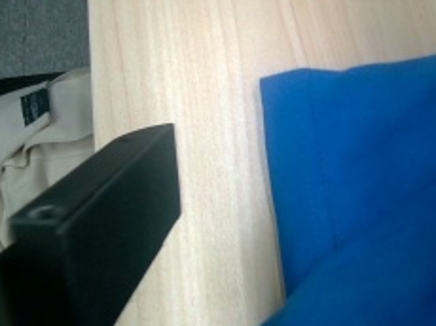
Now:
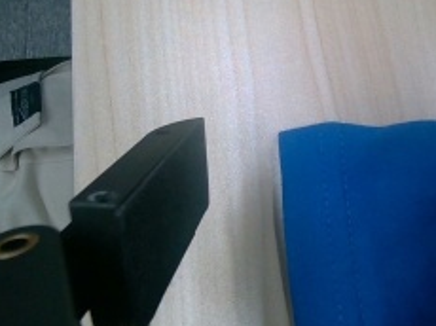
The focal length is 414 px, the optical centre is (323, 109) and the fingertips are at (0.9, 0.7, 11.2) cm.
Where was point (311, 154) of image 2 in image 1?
[287, 92]
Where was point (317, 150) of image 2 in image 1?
[291, 89]
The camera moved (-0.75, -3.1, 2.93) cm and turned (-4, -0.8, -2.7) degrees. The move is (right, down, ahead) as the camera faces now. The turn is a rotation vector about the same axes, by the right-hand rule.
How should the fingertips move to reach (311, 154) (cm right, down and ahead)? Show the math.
Match in image 1: (287, 92)
Lens distortion: small
With the camera's turn undone = (287, 92) rotated by (4, 0.8, 2.7) degrees = (294, 61)
Disparity in y = 61 - 154 = -93 px
Pixels from centre = 61 - 109 = -48 px
Depth = (focal length * move down - pixels from centre * move ahead) / disparity = (414 * (-3.1) - (-48) * 2.93) / (-93) = (-1283.4 - (-140.64)) / (-93) = -1142.76 / (-93) = 12.3 cm
Right of the camera = (x - centre x) * depth / focal length = (311 - 323) * 12.3 / 414 = -0.4 cm
Down from the camera = (y - centre y) * depth / focal length = (154 - 109) * 12.3 / 414 = 1.3 cm
From the fingertips = (right, down, depth) - fingertips = (-0.4, 1.3, 12.3) - (0.9, 0.7, 11.2) = (-1.3, 0.6, 1.1) cm
Between the fingers? maybe
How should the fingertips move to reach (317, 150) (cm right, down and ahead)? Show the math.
Match in image 1: (291, 89)
Lens distortion: small
With the camera's turn undone = (291, 89) rotated by (4, 0.8, 2.7) degrees = (298, 59)
Disparity in y = 59 - 150 = -91 px
Pixels from centre = 59 - 109 = -50 px
Depth = (focal length * move down - pixels from centre * move ahead) / disparity = (414 * (-3.1) - (-50) * 2.93) / (-91) = (-1283.4 - (-146.5)) / (-91) = -1136.9 / (-91) = 12.5 cm
Right of the camera = (x - centre x) * depth / focal length = (317 - 323) * 12.5 / 414 = -0.2 cm
Down from the camera = (y - centre y) * depth / focal length = (150 - 109) * 12.5 / 414 = 1.2 cm
From the fingertips = (right, down, depth) - fingertips = (-0.2, 1.2, 12.5) - (0.9, 0.7, 11.2) = (-1.1, 0.5, 1.3) cm
Between the fingers? maybe
